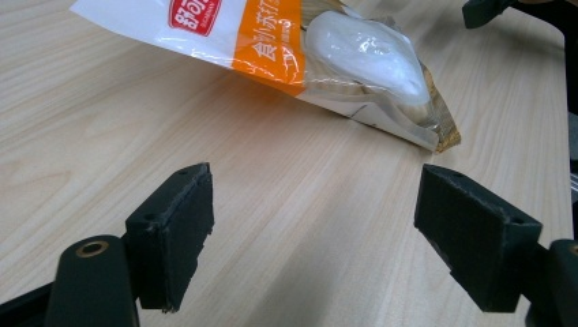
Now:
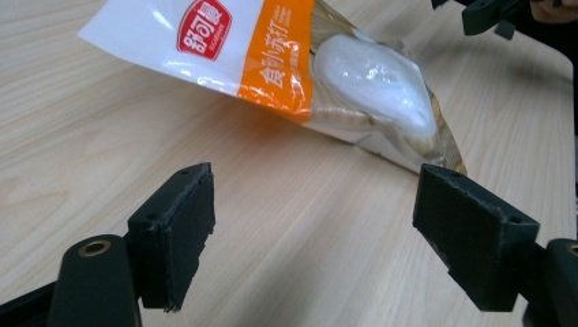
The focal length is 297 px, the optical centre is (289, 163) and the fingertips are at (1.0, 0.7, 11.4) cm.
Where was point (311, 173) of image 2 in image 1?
[308, 146]
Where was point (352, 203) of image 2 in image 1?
[350, 173]
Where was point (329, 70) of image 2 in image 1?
[320, 44]
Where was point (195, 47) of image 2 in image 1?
[187, 23]
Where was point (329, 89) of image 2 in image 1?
[321, 62]
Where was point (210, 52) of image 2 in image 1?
[202, 28]
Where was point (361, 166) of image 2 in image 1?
[358, 138]
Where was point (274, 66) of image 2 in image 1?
[266, 41]
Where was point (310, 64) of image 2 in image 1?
[301, 40]
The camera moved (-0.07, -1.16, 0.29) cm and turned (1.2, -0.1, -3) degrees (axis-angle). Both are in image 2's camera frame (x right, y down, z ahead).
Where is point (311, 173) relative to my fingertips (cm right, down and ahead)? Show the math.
Same point in image 1: (308, 146)
Lens distortion: small
Without the rotation = (308, 146) rotated by (-1.2, 0.1, 3) degrees = (309, 153)
Shift in y = 153 - 173 = -20 px
Pixels from centre = 153 - 163 = -10 px
Depth = (focal length · move down - pixels from centre · move ahead) / shift = (297 · (-1.16) - (-10) · 0.29) / (-20) = (-344.52 - (-2.9)) / (-20) = -341.62 / (-20) = 17.1 cm
Right of the camera = (x - centre x) · depth / focal length = (311 - 289) · 17.1 / 297 = 1.3 cm
Down from the camera = (y - centre y) · depth / focal length = (173 - 163) · 17.1 / 297 = 0.6 cm
From the fingertips = (right, down, depth) - fingertips = (1.3, 0.6, 17.1) - (1.0, 0.7, 11.4) = (0.3, -0.1, 5.7) cm
Between the fingers? no
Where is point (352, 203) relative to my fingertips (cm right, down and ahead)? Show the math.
Same point in image 1: (350, 173)
Lens distortion: small
Without the rotation = (350, 173) rotated by (-1.2, 0.1, 3) degrees = (350, 182)
Shift in y = 182 - 203 = -21 px
Pixels from centre = 182 - 163 = 19 px
Depth = (focal length · move down - pixels from centre · move ahead) / shift = (297 · (-1.16) - 19 · 0.29) / (-21) = (-344.52 - 5.51) / (-21) = -350.03 / (-21) = 16.7 cm
Right of the camera = (x - centre x) · depth / focal length = (352 - 289) · 16.7 / 297 = 3.5 cm
Down from the camera = (y - centre y) · depth / focal length = (203 - 163) · 16.7 / 297 = 2.2 cm
From the fingertips = (right, down, depth) - fingertips = (3.5, 2.2, 16.7) - (1.0, 0.7, 11.4) = (2.5, 1.5, 5.3) cm
Between the fingers? no
